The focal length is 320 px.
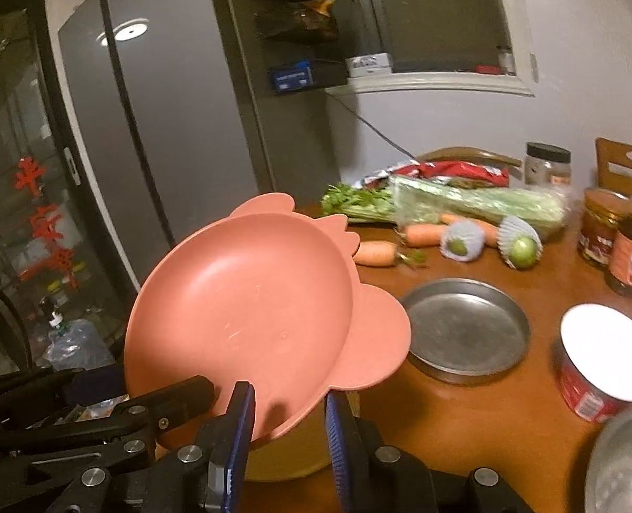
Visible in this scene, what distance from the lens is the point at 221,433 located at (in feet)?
0.26

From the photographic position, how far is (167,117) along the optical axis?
92.7 centimetres

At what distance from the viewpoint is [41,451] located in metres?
0.06

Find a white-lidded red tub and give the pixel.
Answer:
(607,364)

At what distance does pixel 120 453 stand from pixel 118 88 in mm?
1305

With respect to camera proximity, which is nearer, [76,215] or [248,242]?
[248,242]

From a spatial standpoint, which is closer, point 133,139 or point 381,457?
point 381,457

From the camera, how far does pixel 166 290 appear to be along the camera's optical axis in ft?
0.63

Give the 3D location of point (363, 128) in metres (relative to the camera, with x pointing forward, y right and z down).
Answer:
(1.384, 0.218, -0.586)

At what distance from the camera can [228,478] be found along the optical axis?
0.205 feet

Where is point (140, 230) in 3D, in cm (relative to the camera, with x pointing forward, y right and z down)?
(128.6, -76.6, -13.9)

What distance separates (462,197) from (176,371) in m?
0.42

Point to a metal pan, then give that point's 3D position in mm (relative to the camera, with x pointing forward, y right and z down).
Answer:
[464,330], at (293, 149, 68)

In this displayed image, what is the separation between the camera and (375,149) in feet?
4.65

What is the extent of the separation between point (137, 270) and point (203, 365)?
154.0 cm

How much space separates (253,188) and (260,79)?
361 millimetres

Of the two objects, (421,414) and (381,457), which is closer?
(381,457)

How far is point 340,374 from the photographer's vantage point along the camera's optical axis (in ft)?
0.36

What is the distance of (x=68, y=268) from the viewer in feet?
4.29
